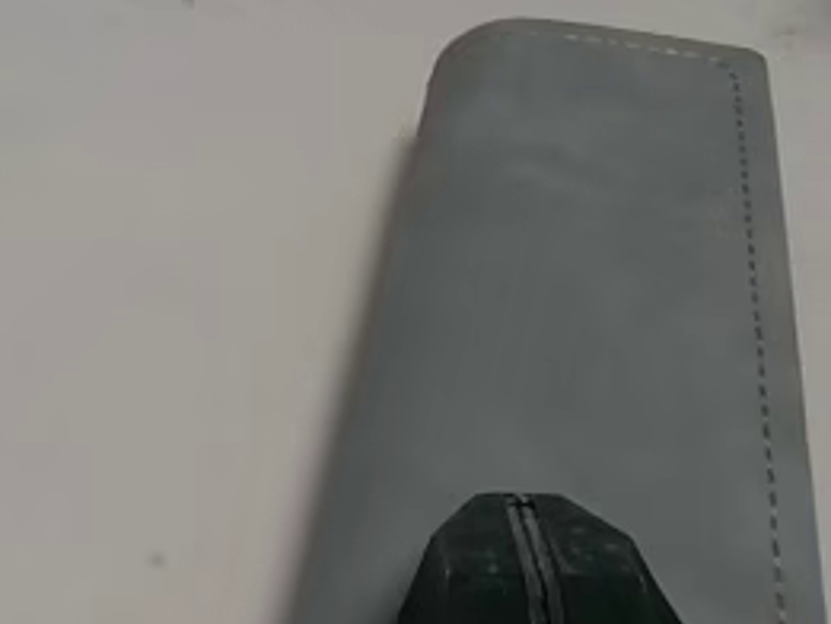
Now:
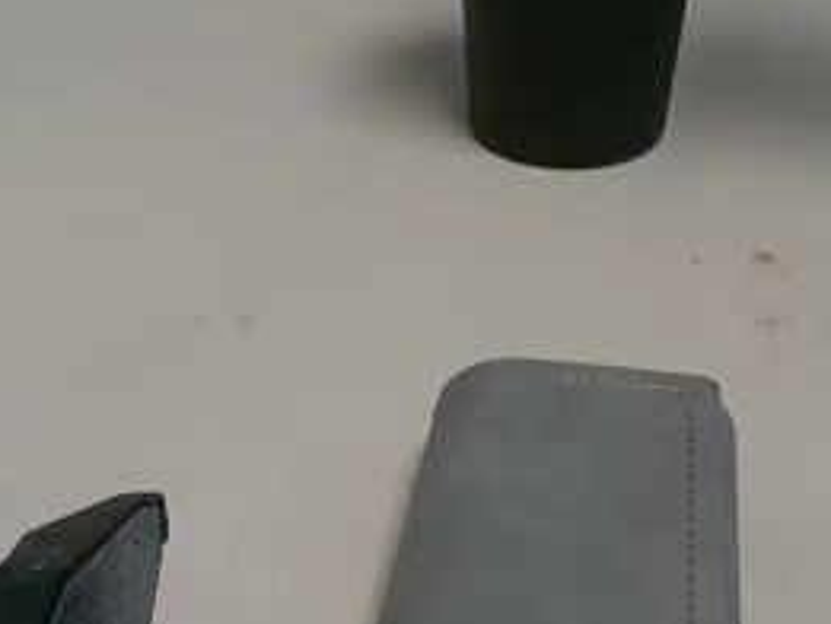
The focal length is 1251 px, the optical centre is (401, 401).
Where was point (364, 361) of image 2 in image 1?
[334, 46]
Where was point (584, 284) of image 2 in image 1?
out of view
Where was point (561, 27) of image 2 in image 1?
out of view
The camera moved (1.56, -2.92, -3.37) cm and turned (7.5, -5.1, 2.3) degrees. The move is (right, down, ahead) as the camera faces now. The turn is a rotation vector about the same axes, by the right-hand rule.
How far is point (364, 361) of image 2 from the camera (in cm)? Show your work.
In image 1: (334, 46)
Lens distortion: small
Corrected for the turn = (334, 46) rotated by (-7.5, 5.1, -2.3) degrees = (435, 219)
Disparity in y = 219 - 361 = -142 px
Pixels from centre = 219 - 401 = -182 px
Depth = (focal length · move down - pixels from centre · move ahead) / disparity = (1251 · (-2.92) - (-182) · (-3.37)) / (-142) = (-3652.92 - 613.34) / (-142) = -4266.26 / (-142) = 30.0 cm
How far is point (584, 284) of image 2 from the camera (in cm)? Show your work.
In image 1: out of view, so can't triangulate
Estimated depth ≈ 31.7 cm
